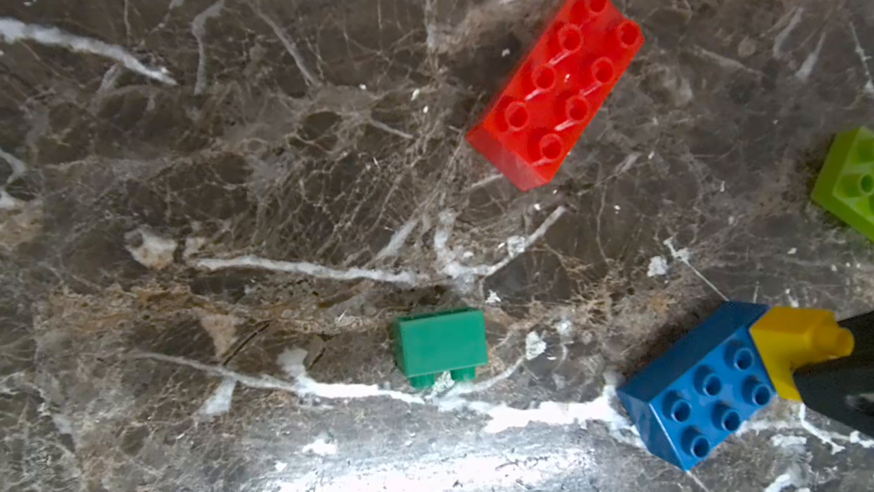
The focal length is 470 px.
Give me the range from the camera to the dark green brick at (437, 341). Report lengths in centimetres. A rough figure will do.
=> It's roughly 17 centimetres from the lens.
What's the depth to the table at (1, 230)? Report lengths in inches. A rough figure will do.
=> It's 6 inches away.
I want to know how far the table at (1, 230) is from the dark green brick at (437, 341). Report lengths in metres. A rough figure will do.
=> Approximately 0.15 metres.
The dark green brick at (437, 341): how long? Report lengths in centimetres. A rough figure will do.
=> Approximately 3 centimetres.
